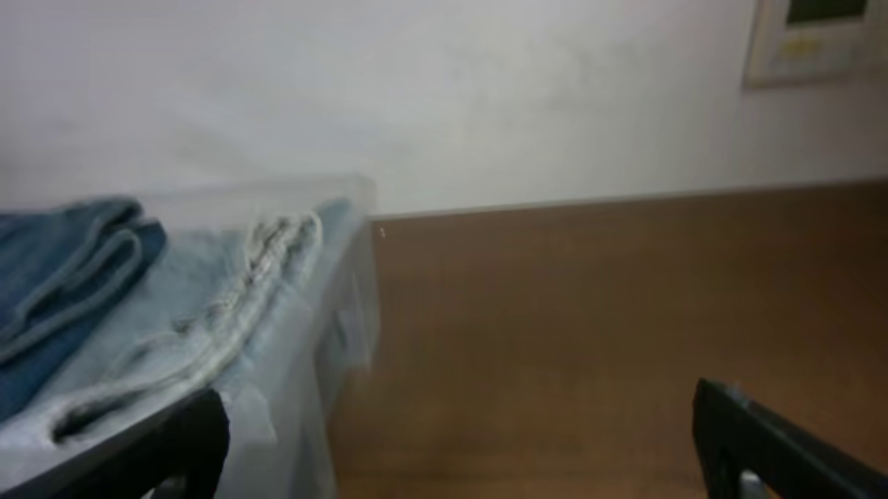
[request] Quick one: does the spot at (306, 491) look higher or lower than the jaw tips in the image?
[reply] Lower.
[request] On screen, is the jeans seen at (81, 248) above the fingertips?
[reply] Yes.
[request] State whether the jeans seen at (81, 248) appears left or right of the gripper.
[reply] Left.
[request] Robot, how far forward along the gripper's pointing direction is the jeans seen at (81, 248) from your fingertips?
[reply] Around 0.218m.
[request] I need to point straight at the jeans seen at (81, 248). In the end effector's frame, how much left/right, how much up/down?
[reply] Left by 0.260m / down by 0.063m.
